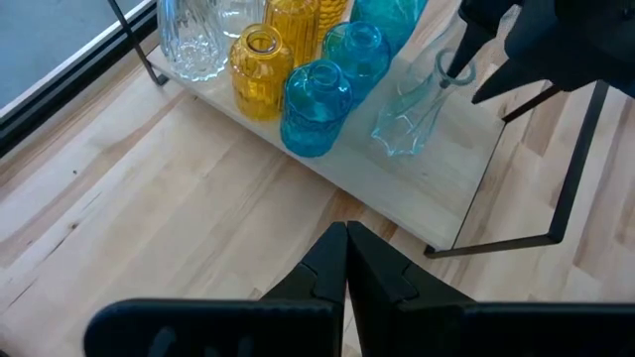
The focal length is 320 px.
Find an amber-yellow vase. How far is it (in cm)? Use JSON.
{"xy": [261, 58], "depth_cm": 27.5}
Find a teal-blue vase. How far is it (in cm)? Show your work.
Position in the image: (355, 48)
Endpoints: (339, 24), (376, 83)
Apparent size = √((376 - 339)² + (83 - 24)²) = 70 px
True size ≈ 6.5 cm
Depth = focal length · true size / apparent size = 320 · 6.5 / 70 = 29.7 cm
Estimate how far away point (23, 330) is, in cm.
30.3
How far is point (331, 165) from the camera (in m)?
0.358
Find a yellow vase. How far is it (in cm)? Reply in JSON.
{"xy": [292, 15], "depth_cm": 29.8}
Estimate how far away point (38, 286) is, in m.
0.316
